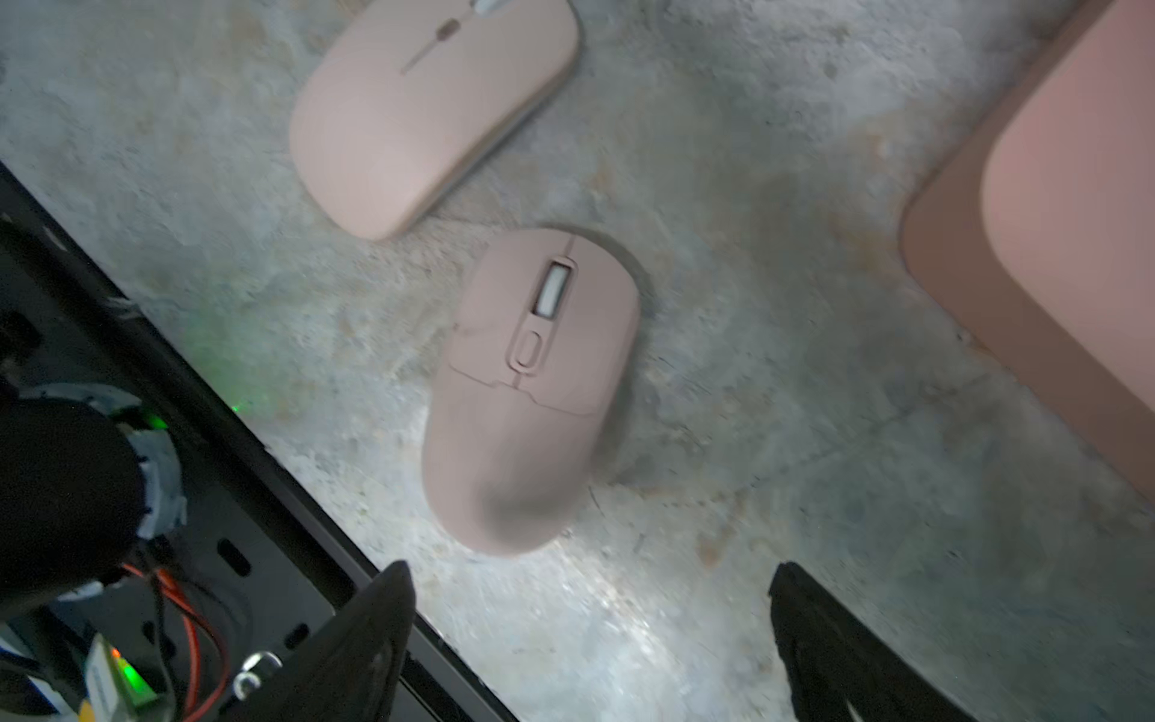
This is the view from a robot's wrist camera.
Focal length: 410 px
How far into the scene is the flat pink mouse at pixel column 432, row 106, counting from the camera, in inches? -> 5.3
Would a ruler show the rounded pink mouse at pixel column 532, row 387 as wider than 0.92 in? -> yes
Quick check: how far is the flat pink mouse at pixel column 432, row 106 from the rounded pink mouse at pixel column 532, row 387, in inches? -> 3.7
